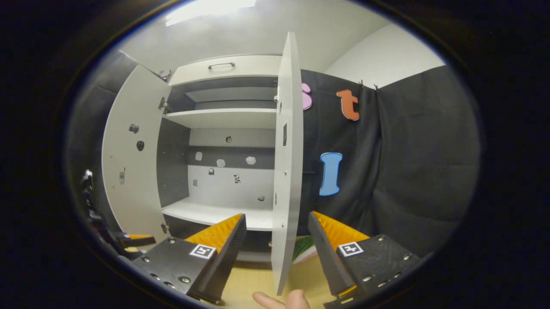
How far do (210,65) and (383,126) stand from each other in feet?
3.71

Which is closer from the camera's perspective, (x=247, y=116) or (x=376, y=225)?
(x=247, y=116)

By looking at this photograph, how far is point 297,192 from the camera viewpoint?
17.2cm

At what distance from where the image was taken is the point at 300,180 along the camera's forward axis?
0.559 ft

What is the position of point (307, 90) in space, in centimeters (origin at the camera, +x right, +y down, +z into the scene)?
(21.5, -50.6, 78.9)

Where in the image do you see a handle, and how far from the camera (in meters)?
[221, 65], 0.418 meters

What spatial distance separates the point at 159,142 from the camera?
0.40m

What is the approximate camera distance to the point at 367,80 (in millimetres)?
1079

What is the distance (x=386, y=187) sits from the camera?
0.73 metres

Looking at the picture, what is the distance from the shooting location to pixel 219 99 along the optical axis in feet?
2.15

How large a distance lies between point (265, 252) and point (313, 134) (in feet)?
2.71

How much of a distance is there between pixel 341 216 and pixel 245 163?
80.8 centimetres

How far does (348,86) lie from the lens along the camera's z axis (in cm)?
79.3

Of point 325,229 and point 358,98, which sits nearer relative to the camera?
point 325,229

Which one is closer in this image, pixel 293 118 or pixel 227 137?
pixel 293 118

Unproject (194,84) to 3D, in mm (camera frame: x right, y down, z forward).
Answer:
(-351, -358, 437)

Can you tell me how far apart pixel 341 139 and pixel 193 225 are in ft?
3.44

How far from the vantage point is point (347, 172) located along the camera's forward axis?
2.708ft
